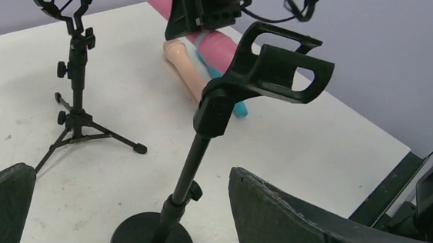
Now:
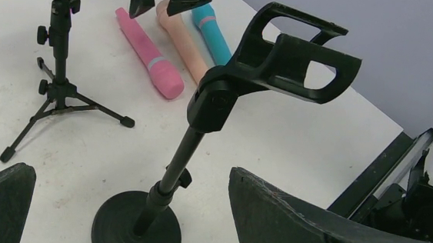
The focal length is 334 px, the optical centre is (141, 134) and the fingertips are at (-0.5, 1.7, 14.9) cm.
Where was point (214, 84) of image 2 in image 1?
[214, 92]
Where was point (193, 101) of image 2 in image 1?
[198, 110]
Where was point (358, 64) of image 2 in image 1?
[331, 67]
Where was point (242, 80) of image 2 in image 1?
[237, 86]
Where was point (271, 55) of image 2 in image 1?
[257, 63]
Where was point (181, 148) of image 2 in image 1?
[189, 158]
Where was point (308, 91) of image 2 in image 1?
[293, 93]
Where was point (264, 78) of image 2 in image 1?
[253, 82]
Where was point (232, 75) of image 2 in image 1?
[228, 83]
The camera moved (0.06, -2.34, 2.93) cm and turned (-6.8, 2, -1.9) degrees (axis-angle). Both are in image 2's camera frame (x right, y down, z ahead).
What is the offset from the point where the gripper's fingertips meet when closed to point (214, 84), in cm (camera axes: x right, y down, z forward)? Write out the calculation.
In image 1: (214, 92)
Lens distortion: small
Without the rotation = (214, 92) rotated by (6.8, -2, 1.9) degrees = (205, 54)
Shift in y = 54 - 84 = -30 px
Pixels from centre = 54 - 134 = -80 px
Depth = (focal length * move down - pixels from centre * move ahead) / shift = (334 * (-2.34) - (-80) * 2.93) / (-30) = (-781.56 - (-234.4)) / (-30) = -547.16 / (-30) = 18.2 cm
Right of the camera = (x - centre x) * depth / focal length = (214 - 141) * 18.2 / 334 = 4.0 cm
Down from the camera = (y - centre y) * depth / focal length = (84 - 134) * 18.2 / 334 = -2.7 cm
From the fingertips = (right, down, depth) - fingertips = (4.0, -2.7, 18.2) - (-0.5, 1.7, 14.9) = (4.5, -4.4, 3.3) cm
Between the fingers? no
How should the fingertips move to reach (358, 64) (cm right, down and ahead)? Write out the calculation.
In image 1: (331, 67)
Lens distortion: small
Without the rotation = (331, 67) rotated by (6.8, -2, 1.9) degrees = (324, 33)
Shift in x = 324 - 358 = -34 px
Pixels from centre = 324 - 141 = 183 px
Depth = (focal length * move right - pixels from centre * move ahead) / shift = (334 * 0.06 - 183 * 2.93) / (-34) = (20.04 - 536.19) / (-34) = -516.15 / (-34) = 15.2 cm
Right of the camera = (x - centre x) * depth / focal length = (358 - 141) * 15.2 / 334 = 9.9 cm
Down from the camera = (y - centre y) * depth / focal length = (64 - 134) * 15.2 / 334 = -3.2 cm
From the fingertips = (right, down, depth) - fingertips = (9.9, -3.2, 15.2) - (-0.5, 1.7, 14.9) = (10.4, -4.9, 0.3) cm
Between the fingers? no
